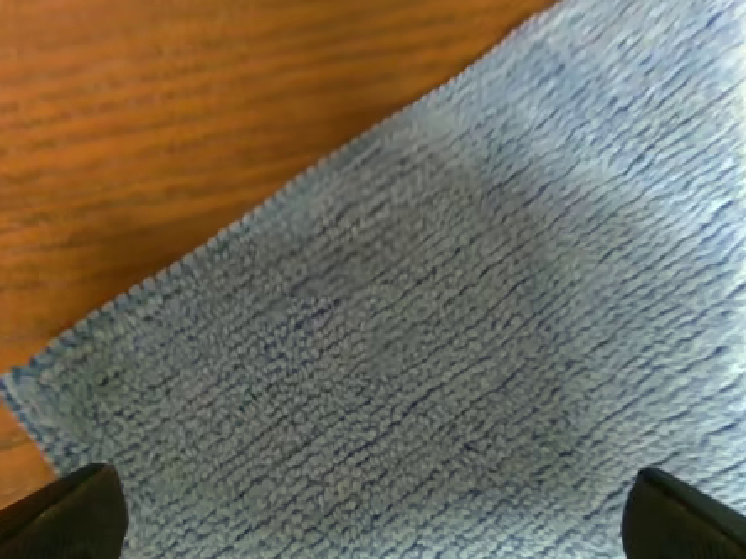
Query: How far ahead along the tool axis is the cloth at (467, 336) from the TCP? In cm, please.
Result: 4
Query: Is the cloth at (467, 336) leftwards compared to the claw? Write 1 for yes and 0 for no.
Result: 0
